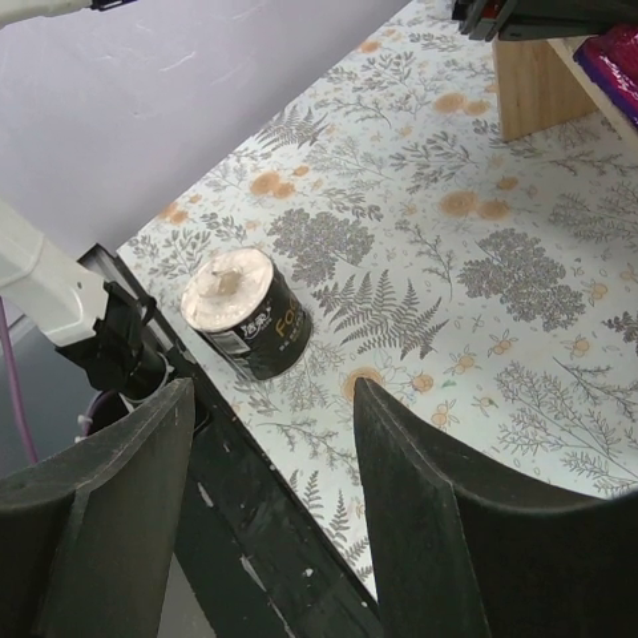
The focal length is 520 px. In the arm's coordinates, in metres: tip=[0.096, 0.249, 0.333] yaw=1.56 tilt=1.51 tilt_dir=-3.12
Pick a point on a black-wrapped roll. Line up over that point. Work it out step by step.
Black-wrapped roll: pixel (239, 302)
Where the gripper would land: (453, 582)
Error right in the picture ≈ -0.133 m
Error up in the picture ≈ 0.230 m
Picture right, in the arm's axes = (cos(yaw), sin(yaw)) = (cos(1.56), sin(1.56)) = (0.011, 1.000)
Picture up, in the arm's axes = (-sin(yaw), cos(yaw)) = (-1.000, 0.011)
Move = error right × picture right + error up × picture up = -0.133 × (0.011, 1.000) + 0.230 × (-1.000, 0.011) = (-0.231, -0.130) m
New position = tip + move = (0.096, 0.249) + (-0.231, -0.130) = (-0.135, 0.119) m
Distance to move = √((-0.231)² + (-0.130)²) = 0.265 m
Already lined up (within 0.02 m)? 0.265 ≥ 0.02, so no
